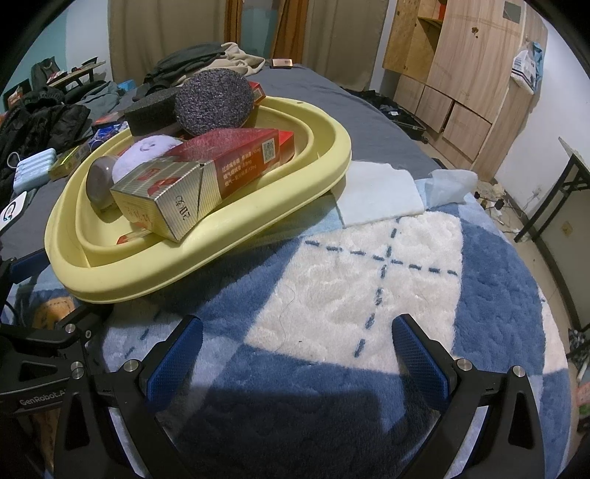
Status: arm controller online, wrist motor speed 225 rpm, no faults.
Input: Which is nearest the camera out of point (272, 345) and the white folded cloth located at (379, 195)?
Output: Point (272, 345).
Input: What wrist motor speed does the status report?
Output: 225 rpm
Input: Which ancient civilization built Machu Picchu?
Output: The Inca
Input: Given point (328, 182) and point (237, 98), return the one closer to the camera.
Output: Point (328, 182).
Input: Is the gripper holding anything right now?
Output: No, its jaws are open with nothing between them.
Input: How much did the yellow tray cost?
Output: Can't tell from the photo.
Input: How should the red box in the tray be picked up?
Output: Grip its sides gently, without crushing it.
